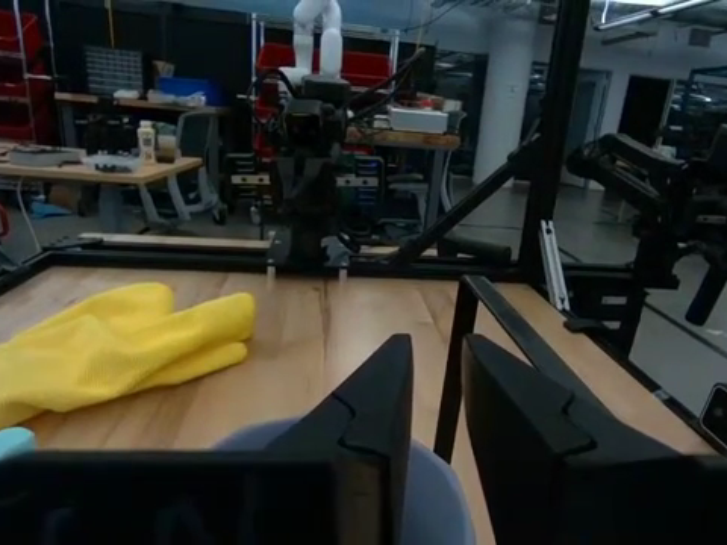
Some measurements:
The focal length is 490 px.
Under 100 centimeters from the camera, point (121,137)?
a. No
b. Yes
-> a
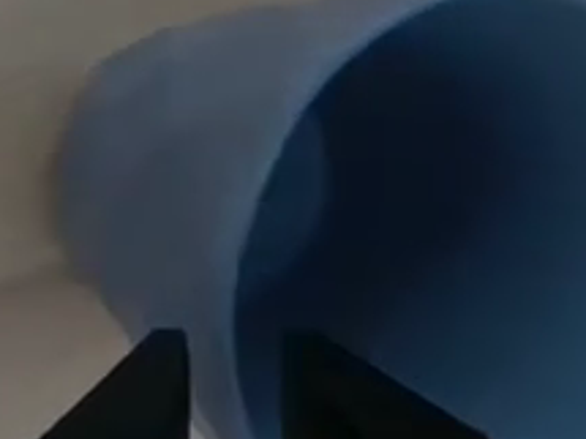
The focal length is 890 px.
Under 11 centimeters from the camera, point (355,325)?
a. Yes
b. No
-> b
